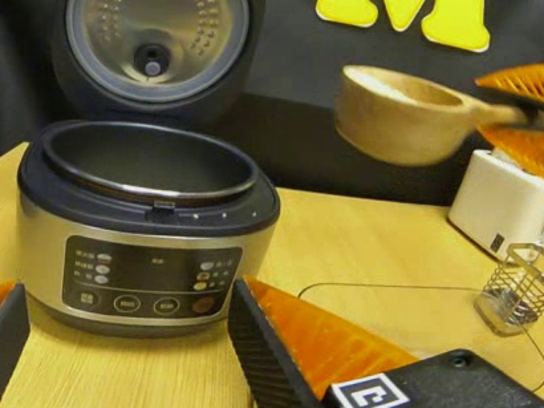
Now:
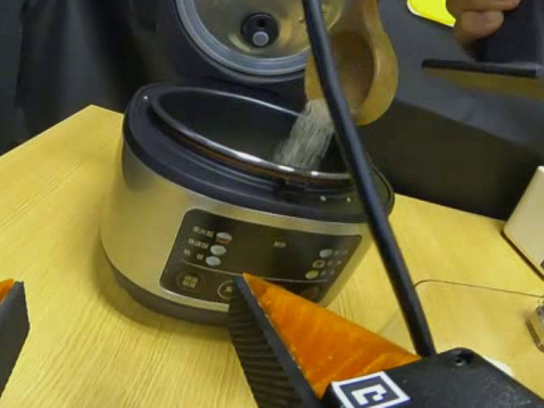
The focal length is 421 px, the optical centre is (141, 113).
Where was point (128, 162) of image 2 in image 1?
[21, 198]
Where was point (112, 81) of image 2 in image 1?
[41, 118]
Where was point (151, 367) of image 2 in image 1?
[70, 377]
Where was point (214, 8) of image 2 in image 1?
[107, 44]
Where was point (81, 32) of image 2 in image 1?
[7, 71]
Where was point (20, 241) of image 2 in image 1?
out of view
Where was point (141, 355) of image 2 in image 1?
[60, 367]
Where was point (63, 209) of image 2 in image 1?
out of view
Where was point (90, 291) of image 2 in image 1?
hidden
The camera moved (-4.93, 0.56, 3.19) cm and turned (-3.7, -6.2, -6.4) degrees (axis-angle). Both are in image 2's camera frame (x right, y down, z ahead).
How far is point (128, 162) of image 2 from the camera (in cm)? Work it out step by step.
In image 1: (21, 198)
Lens distortion: too large to triangulate
Depth: about 25.7 cm
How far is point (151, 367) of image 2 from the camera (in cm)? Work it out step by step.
In image 1: (70, 377)
Lens distortion: too large to triangulate
Depth: about 21.4 cm
